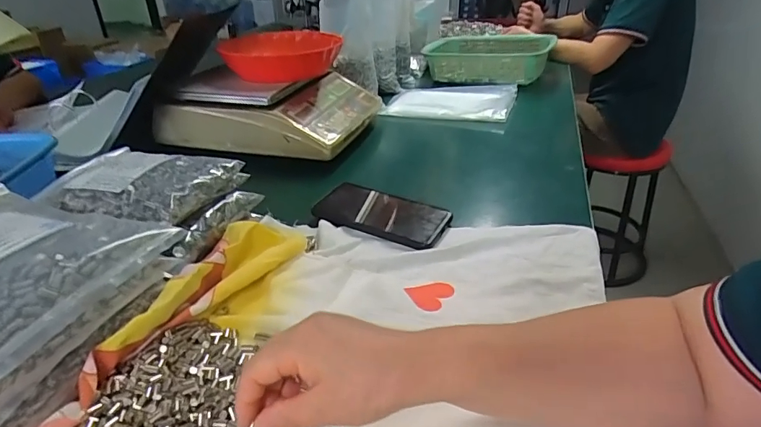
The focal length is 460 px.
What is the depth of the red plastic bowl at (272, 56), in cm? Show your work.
Opposite edges: (216, 50), (343, 42)
Actual span across the line of sight ≈ 22.2 cm
Span in the image = √((343 − 216)² + (50 − 42)²) = 127 px
Distance = focal length × actual span / span in the image = 460 × 22.2 / 127 = 80.4 cm
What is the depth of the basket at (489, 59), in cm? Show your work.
Opposite edges: (421, 51), (553, 48)
Actual span across the line of sight ≈ 32.3 cm
Span in the image = √((553 − 421)² + (51 − 48)²) = 132 px
Distance = focal length × actual span / span in the image = 460 × 32.3 / 132 = 112.6 cm
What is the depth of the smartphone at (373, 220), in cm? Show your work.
Opposite edges: (321, 199), (442, 234)
Actual span across the line of sight ≈ 15.5 cm
Span in the image = √((442 − 321)² + (234 − 199)²) = 126 px
Distance = focal length × actual span / span in the image = 460 × 15.5 / 126 = 56.6 cm
